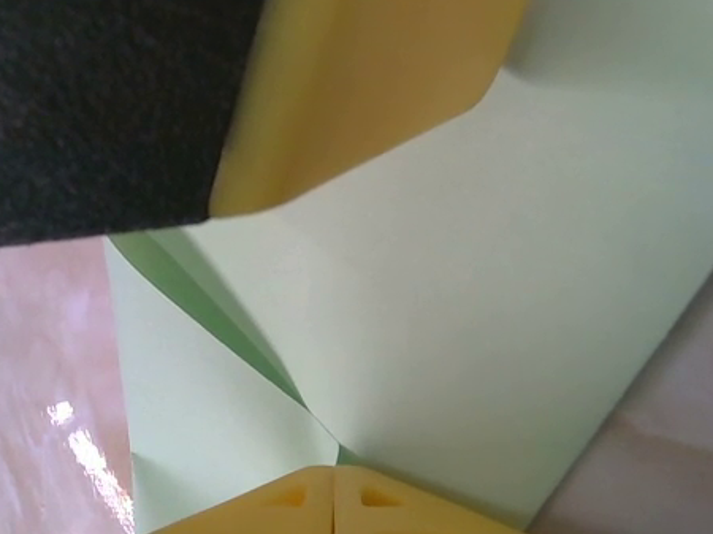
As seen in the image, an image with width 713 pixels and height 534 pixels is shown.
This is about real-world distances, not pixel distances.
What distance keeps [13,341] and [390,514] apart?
0.456 ft

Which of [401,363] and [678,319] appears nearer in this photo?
[678,319]

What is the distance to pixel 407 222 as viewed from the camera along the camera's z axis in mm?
89

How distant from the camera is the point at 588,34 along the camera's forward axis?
72mm

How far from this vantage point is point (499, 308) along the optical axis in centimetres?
8.1

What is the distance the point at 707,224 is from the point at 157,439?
0.11 m

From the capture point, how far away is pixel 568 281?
2.97 inches

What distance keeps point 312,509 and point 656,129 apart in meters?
0.06

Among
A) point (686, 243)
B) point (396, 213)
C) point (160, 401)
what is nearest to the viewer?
point (686, 243)

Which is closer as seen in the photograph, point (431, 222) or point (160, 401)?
point (431, 222)

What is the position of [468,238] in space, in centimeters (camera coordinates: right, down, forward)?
(1.5, -0.4, 8.3)

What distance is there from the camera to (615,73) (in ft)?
0.23

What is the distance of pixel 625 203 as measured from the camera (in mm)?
71

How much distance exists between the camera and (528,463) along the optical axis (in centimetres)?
7.9

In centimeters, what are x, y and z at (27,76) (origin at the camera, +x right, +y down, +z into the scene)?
(-1.5, -0.9, 2.8)

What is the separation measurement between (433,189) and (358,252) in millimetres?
16

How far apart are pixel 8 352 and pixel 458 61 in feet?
0.52

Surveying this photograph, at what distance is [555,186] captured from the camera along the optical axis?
0.08 metres

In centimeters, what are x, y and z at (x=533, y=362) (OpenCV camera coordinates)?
(2.2, 1.2, 7.9)

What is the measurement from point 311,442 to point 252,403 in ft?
0.05

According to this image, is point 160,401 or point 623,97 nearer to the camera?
point 623,97

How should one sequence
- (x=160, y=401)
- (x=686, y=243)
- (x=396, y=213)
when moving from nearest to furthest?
(x=686, y=243) → (x=396, y=213) → (x=160, y=401)

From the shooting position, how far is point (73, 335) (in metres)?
0.15
